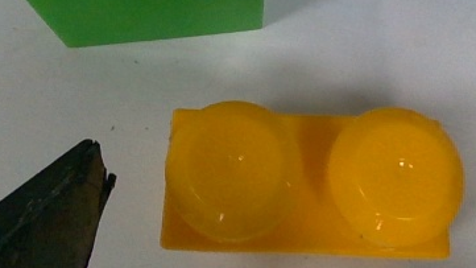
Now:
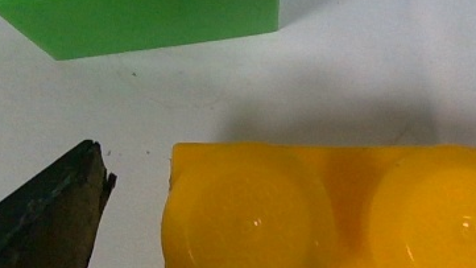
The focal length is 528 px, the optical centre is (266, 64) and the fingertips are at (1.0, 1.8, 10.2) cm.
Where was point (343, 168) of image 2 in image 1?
[312, 136]
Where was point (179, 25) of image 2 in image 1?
[178, 19]
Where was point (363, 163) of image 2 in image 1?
[328, 130]
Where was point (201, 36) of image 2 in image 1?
[196, 30]
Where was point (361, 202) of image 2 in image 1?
[324, 156]
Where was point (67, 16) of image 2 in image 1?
[84, 6]
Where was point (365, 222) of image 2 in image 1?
[326, 169]
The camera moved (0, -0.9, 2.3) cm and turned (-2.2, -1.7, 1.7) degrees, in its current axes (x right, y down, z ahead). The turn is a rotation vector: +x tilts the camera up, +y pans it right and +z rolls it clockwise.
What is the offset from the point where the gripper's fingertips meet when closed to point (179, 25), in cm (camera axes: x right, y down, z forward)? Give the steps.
In image 1: (178, 19)
Lens distortion: small
With the camera's turn undone = (178, 19) rotated by (2.2, 1.7, -1.7) degrees = (192, 1)
Shift in y = 1 - 25 = -24 px
Pixels from centre = 1 - 64 = -63 px
Depth = (focal length * move down - pixels from centre * move ahead) / shift = (528 * (-0.9) - (-63) * 2.3) / (-24) = (-475.2 - (-144.9)) / (-24) = -330.3 / (-24) = 13.8 cm
Right of the camera = (x - centre x) * depth / focal length = (179 - 266) * 13.8 / 528 = -2.3 cm
Down from the camera = (y - centre y) * depth / focal length = (25 - 64) * 13.8 / 528 = -1.0 cm
Offset = (right, down, depth) - fingertips = (-2.3, -1.0, 13.8) - (1.0, 1.8, 10.2) = (-3.3, -2.8, 3.6) cm
Between the fingers? no
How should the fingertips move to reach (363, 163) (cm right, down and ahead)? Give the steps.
In image 1: (328, 130)
Lens distortion: small
With the camera's turn undone = (328, 130) rotated by (2.2, 1.7, -1.7) degrees = (345, 108)
Shift in y = 108 - 163 = -55 px
Pixels from centre = 108 - 64 = 44 px
Depth = (focal length * move down - pixels from centre * move ahead) / shift = (528 * (-0.9) - 44 * 2.3) / (-55) = (-475.2 - 101.2) / (-55) = -576.4 / (-55) = 10.5 cm
Right of the camera = (x - centre x) * depth / focal length = (363 - 266) * 10.5 / 528 = 1.9 cm
Down from the camera = (y - centre y) * depth / focal length = (163 - 64) * 10.5 / 528 = 2.0 cm
Offset = (right, down, depth) - fingertips = (1.9, 2.0, 10.5) - (1.0, 1.8, 10.2) = (0.9, 0.2, 0.3) cm
Between the fingers? yes
